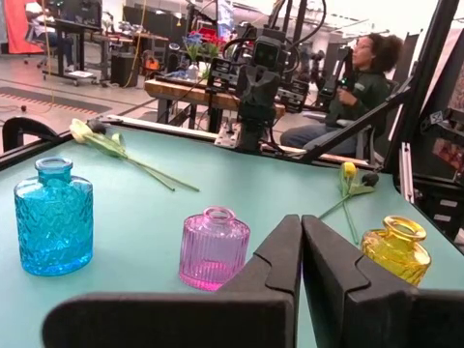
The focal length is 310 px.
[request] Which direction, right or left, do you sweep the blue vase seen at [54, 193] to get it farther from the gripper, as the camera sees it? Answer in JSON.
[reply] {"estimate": "left"}
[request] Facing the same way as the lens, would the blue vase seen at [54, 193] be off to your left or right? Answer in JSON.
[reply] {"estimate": "left"}
